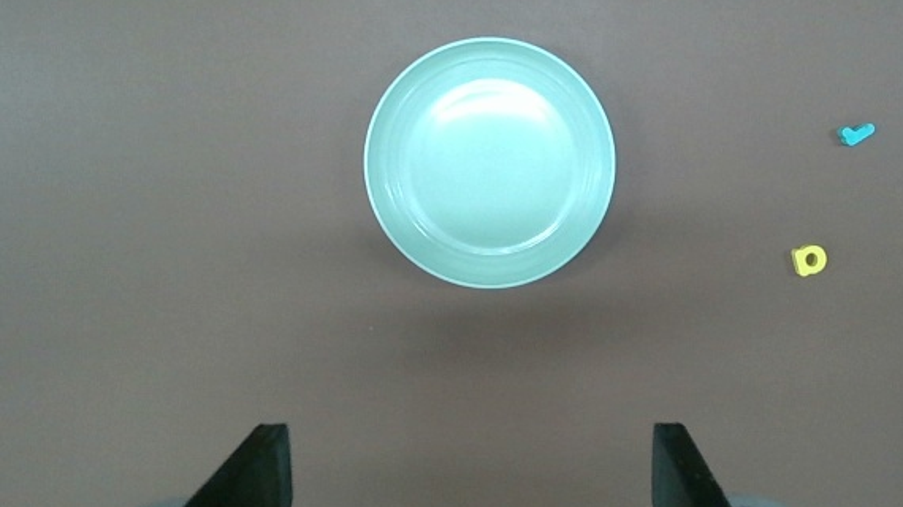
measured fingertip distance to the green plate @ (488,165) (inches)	13.8
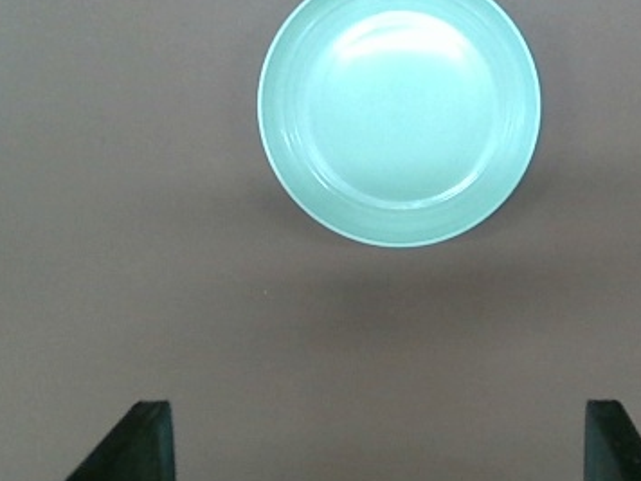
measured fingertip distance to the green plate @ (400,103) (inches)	14.0
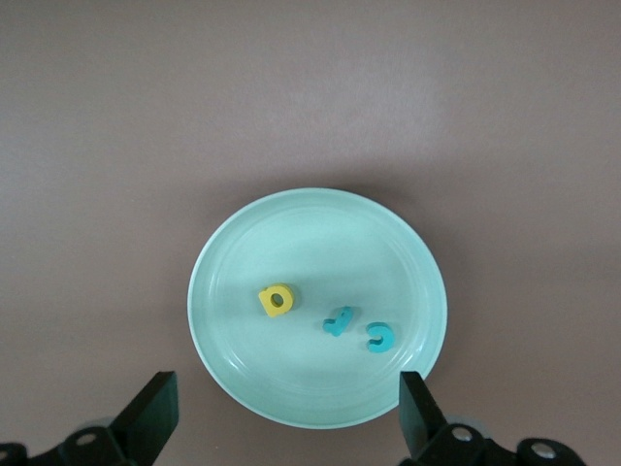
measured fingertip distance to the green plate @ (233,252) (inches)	5.8
